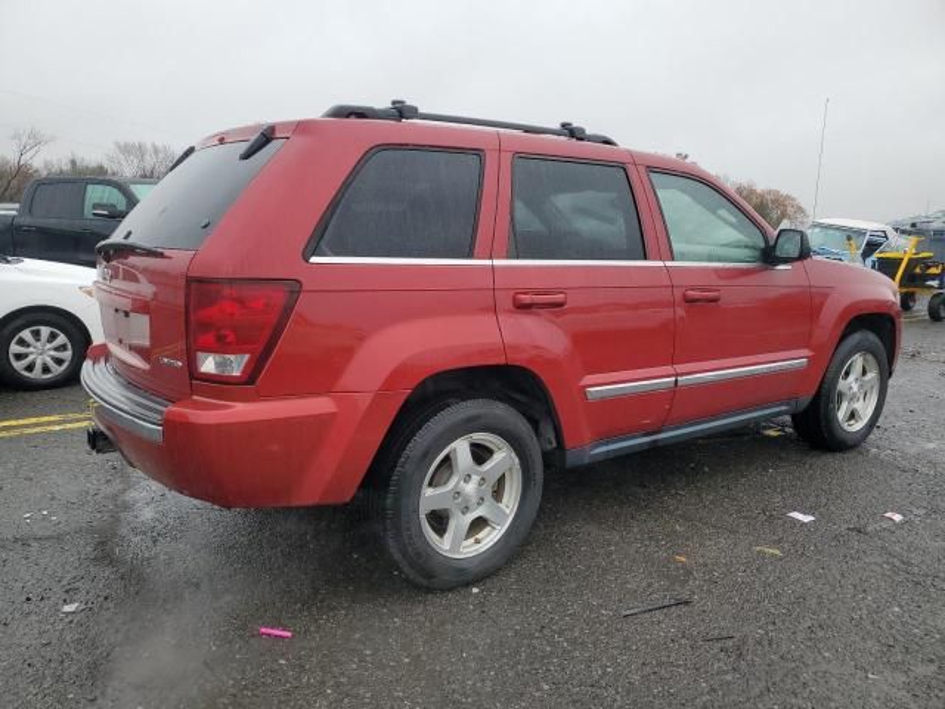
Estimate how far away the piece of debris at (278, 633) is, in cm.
266.2
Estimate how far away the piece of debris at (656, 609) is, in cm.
286.3
